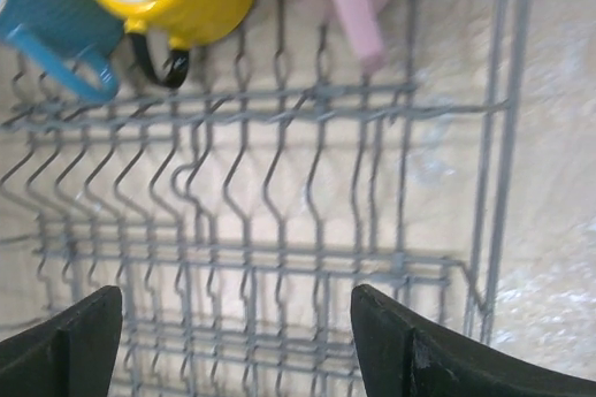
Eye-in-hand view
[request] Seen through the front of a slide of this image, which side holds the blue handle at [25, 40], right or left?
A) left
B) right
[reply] A)
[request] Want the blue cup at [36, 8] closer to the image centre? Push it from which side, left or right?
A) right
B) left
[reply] B)
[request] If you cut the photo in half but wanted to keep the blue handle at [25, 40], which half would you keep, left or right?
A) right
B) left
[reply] B)
